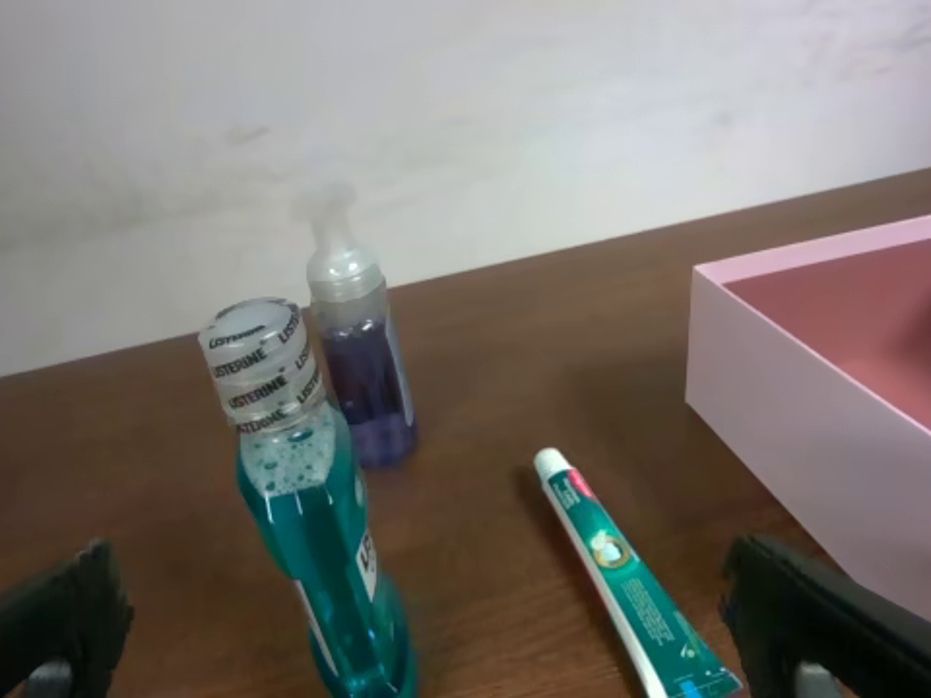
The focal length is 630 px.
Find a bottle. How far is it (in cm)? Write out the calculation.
Position in the image: (299, 475)
Edges: (257, 520), (365, 487)
Apparent span = sqrt((365 - 257)^2 + (520 - 487)^2) = 113 px
True span: about 3.5 cm
Depth = focal length * true span / apparent span = 630 * 3.5 / 113 = 19.5 cm
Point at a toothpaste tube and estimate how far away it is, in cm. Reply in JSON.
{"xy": [683, 671], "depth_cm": 23.8}
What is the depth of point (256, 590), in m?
0.319
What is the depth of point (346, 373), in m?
0.363
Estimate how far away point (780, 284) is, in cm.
35.7
